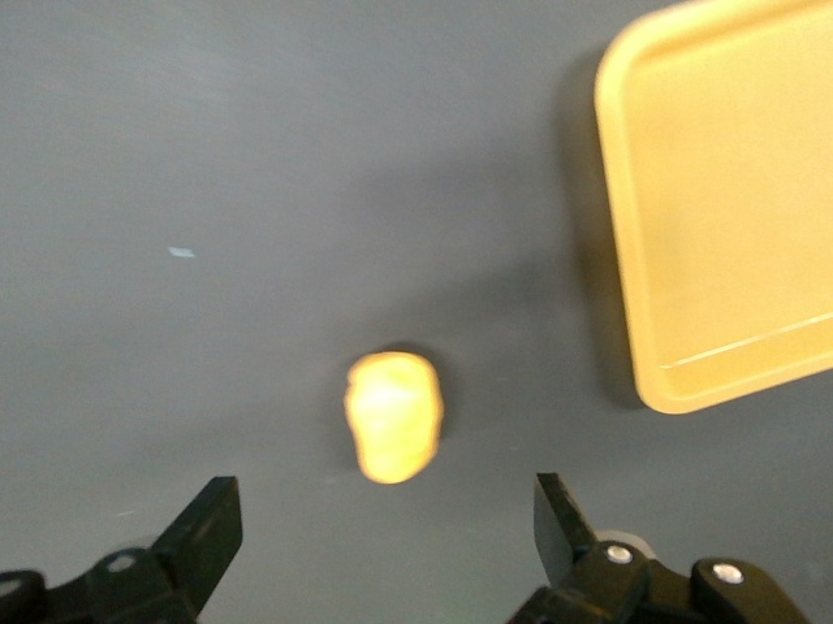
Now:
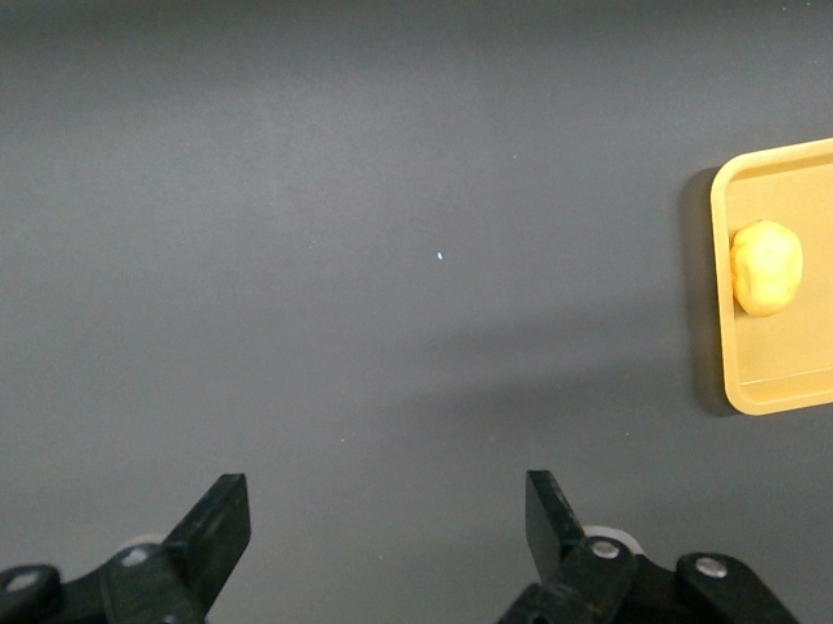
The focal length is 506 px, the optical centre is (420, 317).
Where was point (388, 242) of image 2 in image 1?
[89, 244]
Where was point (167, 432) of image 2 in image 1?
out of view
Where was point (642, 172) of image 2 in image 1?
[485, 69]
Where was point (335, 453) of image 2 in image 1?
[116, 531]
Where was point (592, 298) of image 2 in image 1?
[434, 282]
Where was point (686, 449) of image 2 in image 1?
[594, 455]
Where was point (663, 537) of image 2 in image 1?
hidden
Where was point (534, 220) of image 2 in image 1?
[318, 175]
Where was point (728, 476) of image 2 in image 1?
[650, 477]
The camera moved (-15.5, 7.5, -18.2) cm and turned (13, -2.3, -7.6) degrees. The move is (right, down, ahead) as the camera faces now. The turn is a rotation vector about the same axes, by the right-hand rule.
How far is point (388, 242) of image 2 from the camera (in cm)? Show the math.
In image 1: (89, 244)
Lens distortion: small
With the camera's turn undone = (89, 244) rotated by (-13, 2.3, 7.6) degrees = (127, 319)
Disparity in x = 127 - 388 = -261 px
Pixels from centre = 127 - 420 = -293 px
Depth = (focal length * move right - pixels from centre * move ahead) / disparity = (506 * (-15.5) - (-293) * (-18.2)) / (-261) = (-7843 - 5332.6) / (-261) = -13175.6 / (-261) = 50.5 cm
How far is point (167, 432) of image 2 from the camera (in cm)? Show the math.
In image 1: out of view, so can't triangulate
Estimated depth: about 52.7 cm
